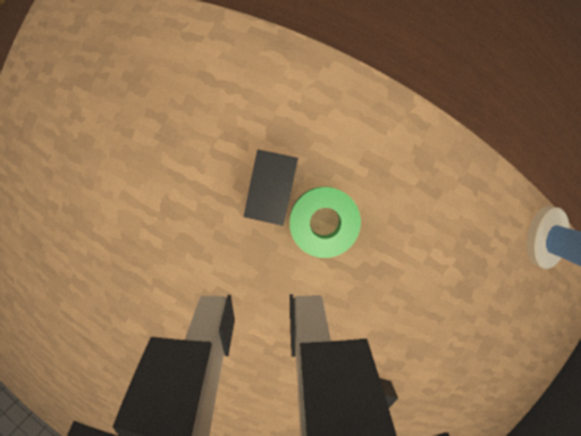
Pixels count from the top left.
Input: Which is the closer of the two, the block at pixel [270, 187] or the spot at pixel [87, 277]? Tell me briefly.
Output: It looks like the block at pixel [270, 187] is nearer.
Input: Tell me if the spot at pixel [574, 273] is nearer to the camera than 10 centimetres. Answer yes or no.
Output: no
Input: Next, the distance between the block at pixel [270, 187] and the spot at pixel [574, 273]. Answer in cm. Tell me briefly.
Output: Roughly 52.7 centimetres.
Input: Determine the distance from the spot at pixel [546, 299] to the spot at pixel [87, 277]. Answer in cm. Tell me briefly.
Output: The distance is about 70.2 centimetres.
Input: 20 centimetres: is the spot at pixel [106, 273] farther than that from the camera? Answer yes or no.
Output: yes
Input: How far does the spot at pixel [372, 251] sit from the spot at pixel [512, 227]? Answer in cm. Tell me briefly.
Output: Somewhere around 20.5 centimetres.
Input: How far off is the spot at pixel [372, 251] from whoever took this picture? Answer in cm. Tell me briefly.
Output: Maybe 30.2 centimetres.
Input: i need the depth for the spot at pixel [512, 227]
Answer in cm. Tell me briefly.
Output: I'd estimate 29.4 centimetres.
